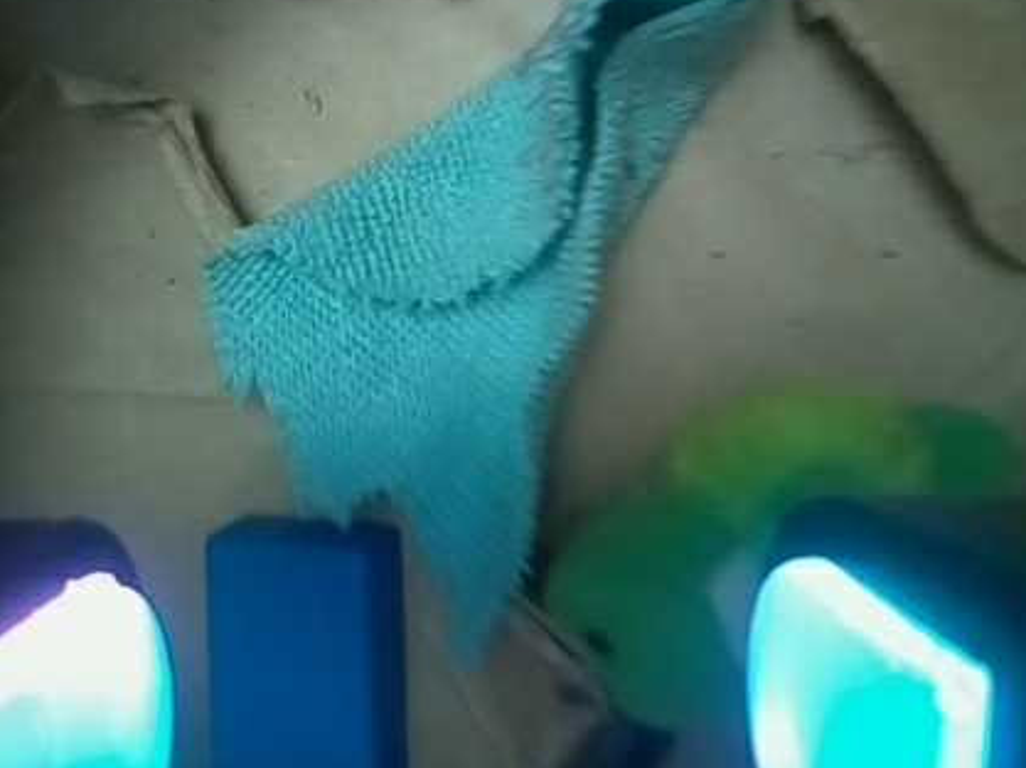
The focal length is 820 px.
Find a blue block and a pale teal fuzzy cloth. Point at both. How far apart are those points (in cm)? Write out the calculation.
Blue block: pixel (303, 592), depth ≈ 15.6 cm
Pale teal fuzzy cloth: pixel (407, 308), depth ≈ 16.4 cm
Gap across the image ≈ 5.8 cm
Depth gap = 16.4 - 15.6 = 0.8 cm
Total distance = sqrt(gap across the image^2 + depth gap^2) = sqrt(5.8^2 + 0.8^2) = 5.9 cm
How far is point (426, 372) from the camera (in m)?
0.161
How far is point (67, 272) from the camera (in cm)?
18.1
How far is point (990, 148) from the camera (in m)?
0.153
